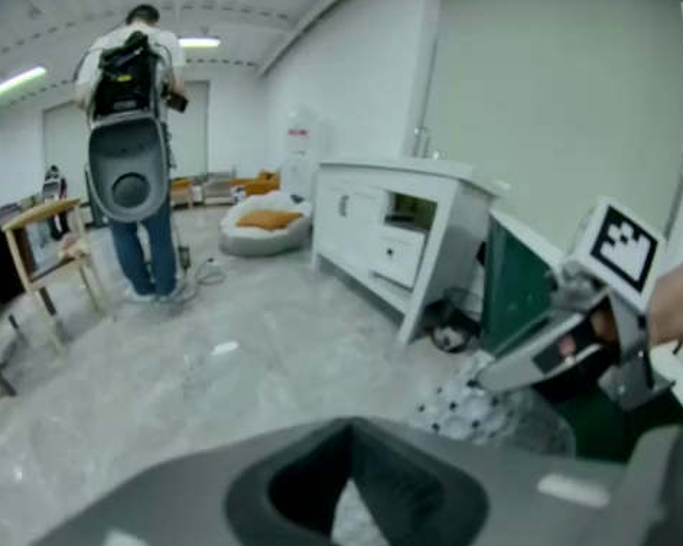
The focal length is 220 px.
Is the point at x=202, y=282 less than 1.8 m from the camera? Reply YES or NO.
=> YES
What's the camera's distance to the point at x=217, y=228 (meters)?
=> 2.575 m
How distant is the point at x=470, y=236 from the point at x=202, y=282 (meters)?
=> 1.595 m
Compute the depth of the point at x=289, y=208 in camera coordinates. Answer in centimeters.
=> 208.0 cm
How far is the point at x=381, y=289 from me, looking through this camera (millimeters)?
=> 1083 mm
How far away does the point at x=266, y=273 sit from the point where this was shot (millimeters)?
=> 1527 mm
